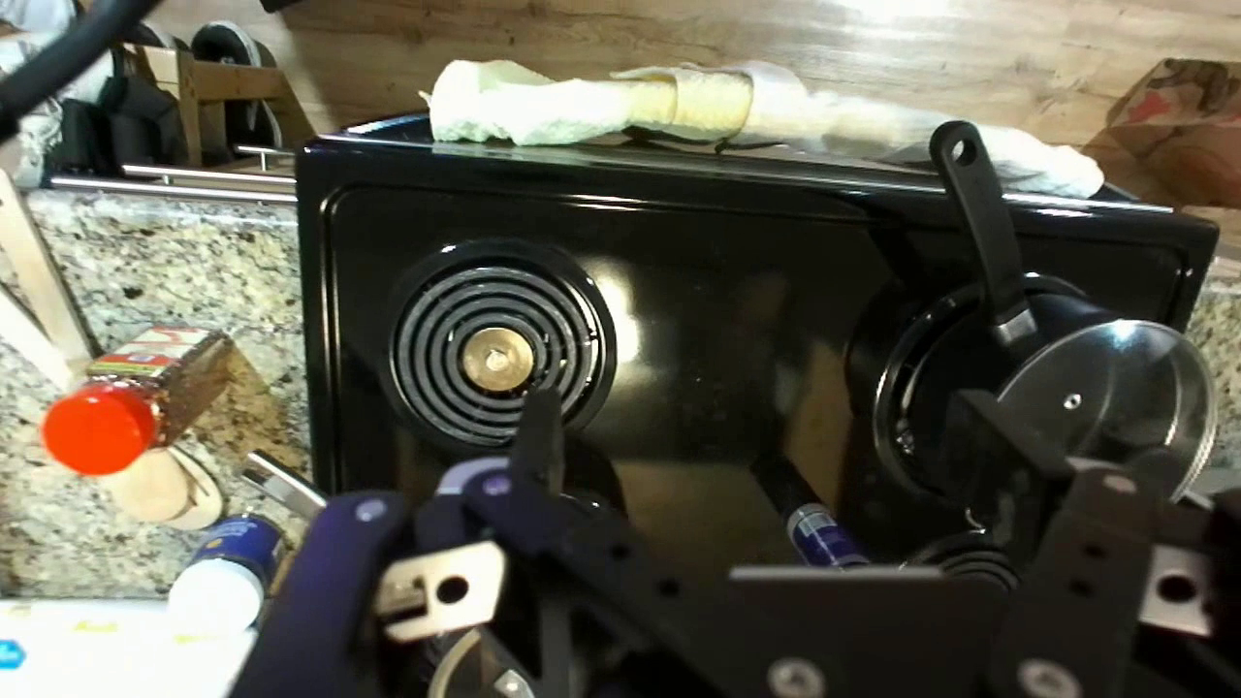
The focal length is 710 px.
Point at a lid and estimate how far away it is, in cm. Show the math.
Location: (101, 423)
Edge pixels: (78, 389), (122, 469)
Size in the image = √((122 - 78)² + (469 - 389)²) = 91 px
Actual size ≈ 5.6 cm
Distance from the camera = focal length · actual size / size in the image = 710 · 5.6 / 91 = 43.7 cm
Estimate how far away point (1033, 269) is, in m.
0.615
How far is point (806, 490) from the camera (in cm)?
65.4
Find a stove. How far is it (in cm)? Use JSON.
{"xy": [661, 279], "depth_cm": 56.7}
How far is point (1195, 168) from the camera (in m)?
1.515
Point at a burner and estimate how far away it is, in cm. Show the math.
Location: (501, 328)
Edge pixels: (397, 380), (602, 298)
Size in the image = √((602 - 397)² + (380 - 298)²) = 221 px
Actual size ≈ 16.9 cm
Distance from the camera = focal length · actual size / size in the image = 710 · 16.9 / 221 = 54.3 cm
